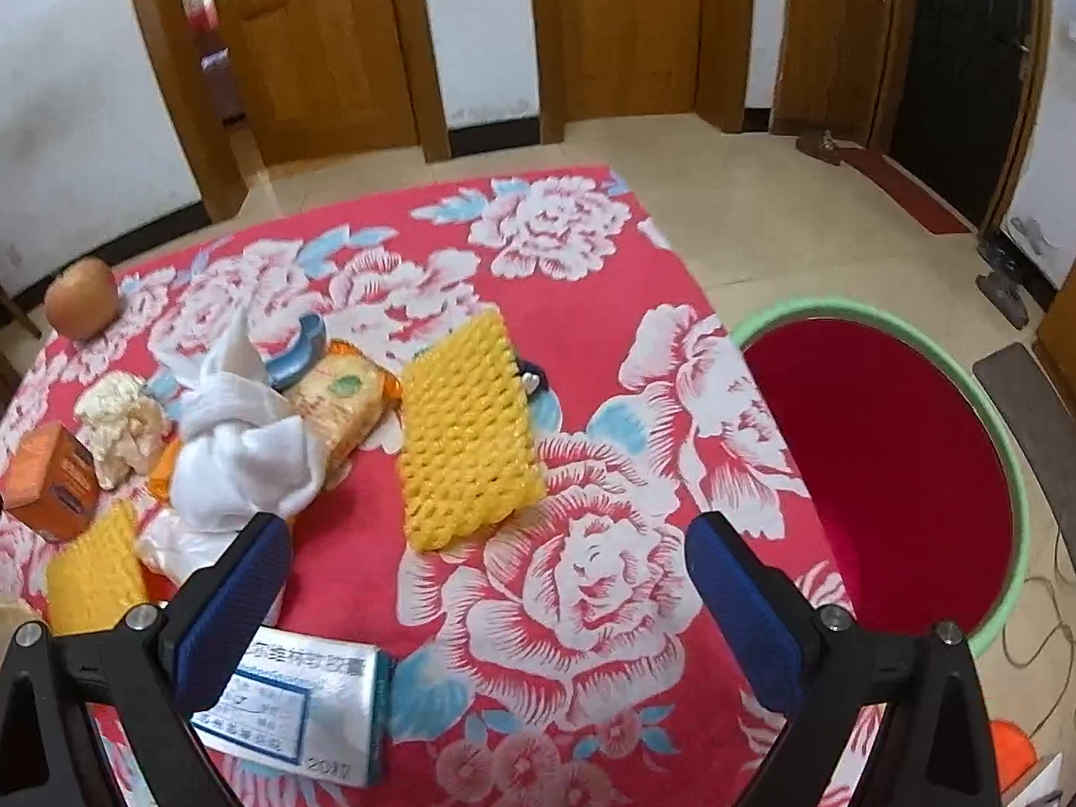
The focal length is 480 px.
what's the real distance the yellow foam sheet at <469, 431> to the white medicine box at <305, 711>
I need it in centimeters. My estimate is 11.5 cm.
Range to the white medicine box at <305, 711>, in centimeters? Somewhere near 11.5 cm.
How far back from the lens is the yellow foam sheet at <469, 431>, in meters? About 0.176 m.
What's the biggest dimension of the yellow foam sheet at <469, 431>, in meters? close to 0.087 m
